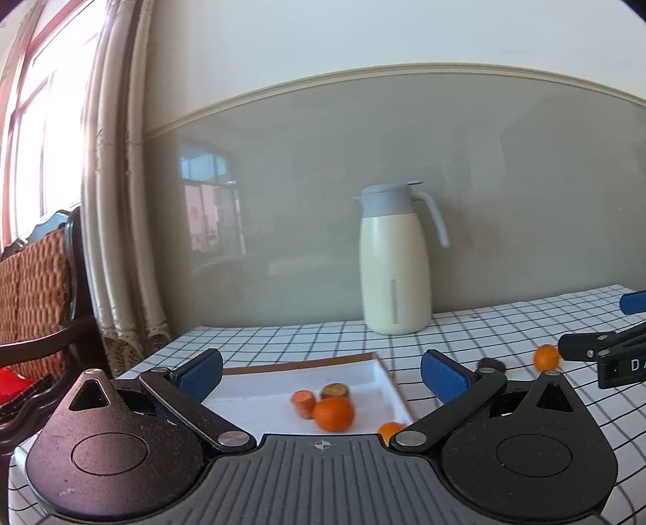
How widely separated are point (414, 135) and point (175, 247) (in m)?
0.636

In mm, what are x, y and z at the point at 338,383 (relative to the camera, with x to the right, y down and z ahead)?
(19, 125, 347)

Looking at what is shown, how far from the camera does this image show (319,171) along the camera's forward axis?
62.6cm

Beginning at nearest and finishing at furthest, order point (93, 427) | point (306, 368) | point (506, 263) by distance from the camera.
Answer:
point (93, 427), point (306, 368), point (506, 263)

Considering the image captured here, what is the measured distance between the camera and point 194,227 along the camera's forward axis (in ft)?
2.293

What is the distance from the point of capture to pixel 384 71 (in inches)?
21.98

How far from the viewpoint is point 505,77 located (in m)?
0.503

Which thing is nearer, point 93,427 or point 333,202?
point 93,427

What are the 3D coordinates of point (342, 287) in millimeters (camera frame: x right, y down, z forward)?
(44, 18, 658)

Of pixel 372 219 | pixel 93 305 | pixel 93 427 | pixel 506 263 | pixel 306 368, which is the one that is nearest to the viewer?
pixel 93 427

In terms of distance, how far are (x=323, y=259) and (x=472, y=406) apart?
591mm

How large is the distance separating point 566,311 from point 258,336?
65.0cm

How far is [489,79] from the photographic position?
51.4 cm

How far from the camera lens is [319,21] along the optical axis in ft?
1.849

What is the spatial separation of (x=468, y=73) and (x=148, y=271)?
91.4 centimetres

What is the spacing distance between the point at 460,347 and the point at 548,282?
35.7 cm

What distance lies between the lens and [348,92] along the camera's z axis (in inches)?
22.95

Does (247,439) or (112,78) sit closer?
(247,439)

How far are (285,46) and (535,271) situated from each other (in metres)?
0.816

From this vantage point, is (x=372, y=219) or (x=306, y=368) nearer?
(x=306, y=368)

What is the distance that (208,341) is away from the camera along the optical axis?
1.999 ft

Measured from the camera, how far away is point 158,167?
2.272ft

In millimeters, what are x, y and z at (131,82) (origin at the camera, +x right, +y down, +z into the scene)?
(-519, -532, 564)
